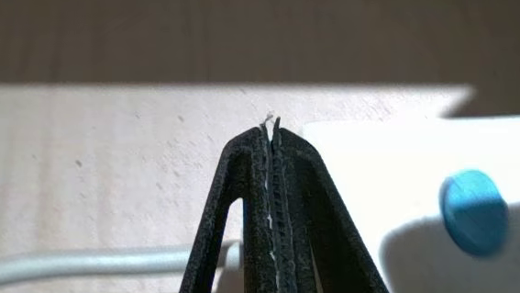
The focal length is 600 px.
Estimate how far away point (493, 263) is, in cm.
17.4
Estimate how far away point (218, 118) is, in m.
0.22
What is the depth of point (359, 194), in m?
0.19
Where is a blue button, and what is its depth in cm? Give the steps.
Pixel: (473, 206)
Edges: (455, 175), (494, 253)
Span in pixels = sqrt((494 - 455)^2 + (253 - 175)^2) = 87 px
Actual span ≈ 2.7 cm
Distance = focal length * actual span / span in pixels = 600 * 2.7 / 87 = 18.6 cm
